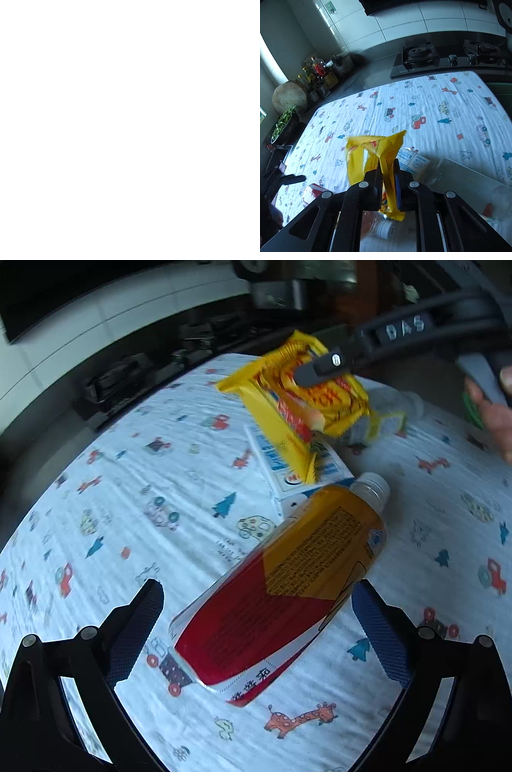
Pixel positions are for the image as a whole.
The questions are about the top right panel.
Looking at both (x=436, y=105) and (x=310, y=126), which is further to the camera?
(x=310, y=126)

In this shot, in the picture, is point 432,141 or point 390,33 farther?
point 390,33

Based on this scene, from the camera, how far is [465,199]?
129mm

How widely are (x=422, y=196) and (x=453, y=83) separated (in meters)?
0.37

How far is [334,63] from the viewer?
0.72 metres

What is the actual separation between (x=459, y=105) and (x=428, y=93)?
0.338ft

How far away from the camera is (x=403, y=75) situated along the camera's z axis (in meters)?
0.49

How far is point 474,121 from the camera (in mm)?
212

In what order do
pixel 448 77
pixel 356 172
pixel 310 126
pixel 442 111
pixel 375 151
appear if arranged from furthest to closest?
pixel 310 126, pixel 448 77, pixel 442 111, pixel 356 172, pixel 375 151

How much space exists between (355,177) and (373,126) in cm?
19.9

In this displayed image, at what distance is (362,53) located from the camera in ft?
2.78

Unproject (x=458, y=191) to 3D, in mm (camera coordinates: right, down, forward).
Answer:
(112, 98, 137)

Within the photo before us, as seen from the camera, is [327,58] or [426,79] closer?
[426,79]

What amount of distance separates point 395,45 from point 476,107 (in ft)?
2.59

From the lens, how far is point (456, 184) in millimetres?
141

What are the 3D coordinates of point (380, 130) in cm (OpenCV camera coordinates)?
(-1.4, 1.2, 29.8)

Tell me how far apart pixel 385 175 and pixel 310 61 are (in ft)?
3.59

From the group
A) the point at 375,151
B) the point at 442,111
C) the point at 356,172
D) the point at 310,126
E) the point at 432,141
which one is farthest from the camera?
the point at 310,126

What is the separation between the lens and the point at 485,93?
0.25 m

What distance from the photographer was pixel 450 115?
0.25 m

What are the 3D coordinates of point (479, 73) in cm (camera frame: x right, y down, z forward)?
(38.0, -22.2, 34.3)

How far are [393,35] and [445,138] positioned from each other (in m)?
0.87

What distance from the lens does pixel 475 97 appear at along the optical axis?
0.826ft
